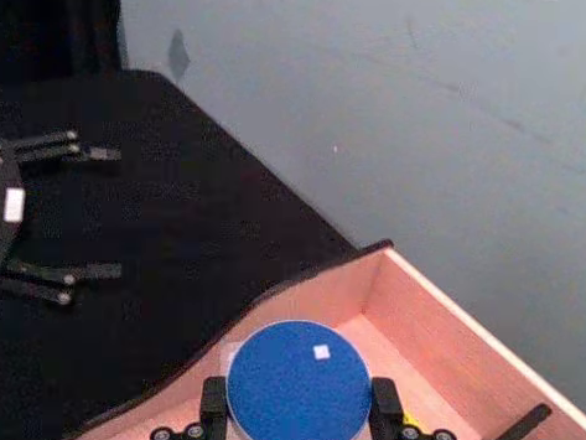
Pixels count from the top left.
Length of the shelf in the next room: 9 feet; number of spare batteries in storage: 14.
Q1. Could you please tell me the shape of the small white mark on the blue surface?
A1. The small white mark is roughly square.

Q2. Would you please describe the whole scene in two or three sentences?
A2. A round blue-topped object is held between the black fingers of a gripper, above an open, light-coloured box. To the left is a black surface with another black gripper resting over it or near it. A plain pale blue-grey wall fills the upper right.

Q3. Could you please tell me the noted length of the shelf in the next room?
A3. 9 feet

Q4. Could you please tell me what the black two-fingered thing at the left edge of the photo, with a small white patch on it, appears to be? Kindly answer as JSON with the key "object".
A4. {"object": "robot gripper"}

Q5. Which has more distance from the camera: point column 10, row 290 or point column 499, row 300?
A5. point column 499, row 300

Q6. how much further back is point column 311, row 243 compared to the blue-lidded jar seen at column 299, row 371
Round it.
A6. 13 in

